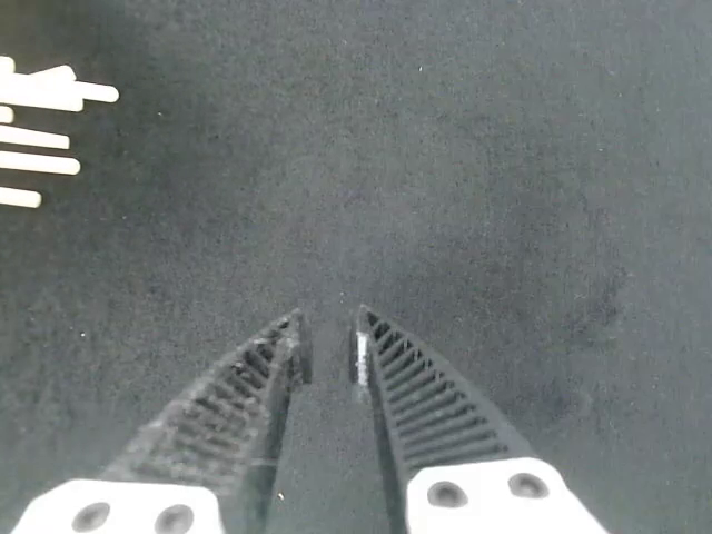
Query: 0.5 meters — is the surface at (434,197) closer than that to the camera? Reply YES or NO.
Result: YES.
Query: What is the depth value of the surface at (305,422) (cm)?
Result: 19.7 centimeters or so.
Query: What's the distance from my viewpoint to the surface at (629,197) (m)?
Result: It's 0.249 meters away.
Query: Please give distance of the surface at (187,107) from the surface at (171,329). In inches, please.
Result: I get 3.4 inches.
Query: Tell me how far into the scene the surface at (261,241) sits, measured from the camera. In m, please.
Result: About 0.201 meters from the camera.
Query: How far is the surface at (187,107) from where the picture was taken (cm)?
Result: Around 20.0 centimeters.
